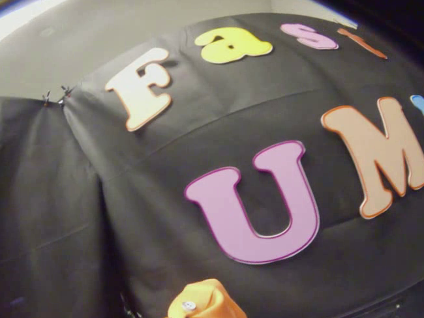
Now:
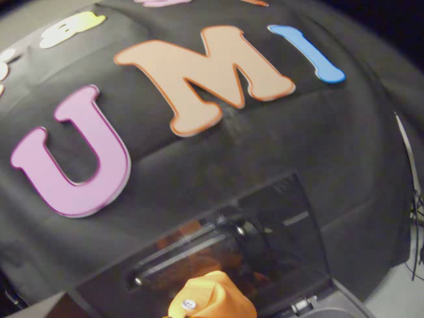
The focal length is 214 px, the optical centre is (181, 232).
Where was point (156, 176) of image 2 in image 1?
[328, 242]
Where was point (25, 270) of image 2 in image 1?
[160, 295]
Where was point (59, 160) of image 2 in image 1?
[246, 207]
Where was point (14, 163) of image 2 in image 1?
[188, 194]
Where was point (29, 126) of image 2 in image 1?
[215, 159]
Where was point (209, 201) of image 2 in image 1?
[360, 270]
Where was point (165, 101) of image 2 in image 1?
[359, 181]
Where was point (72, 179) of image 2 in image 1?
[256, 229]
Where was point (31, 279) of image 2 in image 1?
[163, 303]
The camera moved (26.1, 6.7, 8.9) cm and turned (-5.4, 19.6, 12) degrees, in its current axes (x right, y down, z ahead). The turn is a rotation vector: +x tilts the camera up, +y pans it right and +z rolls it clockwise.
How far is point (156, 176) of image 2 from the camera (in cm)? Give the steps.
Same point in image 1: (328, 242)
Lens distortion: too large to triangulate
Depth ≈ 44.3 cm
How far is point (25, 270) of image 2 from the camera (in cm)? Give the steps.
Same point in image 1: (160, 295)
Lens distortion: too large to triangulate
Depth ≈ 55.9 cm
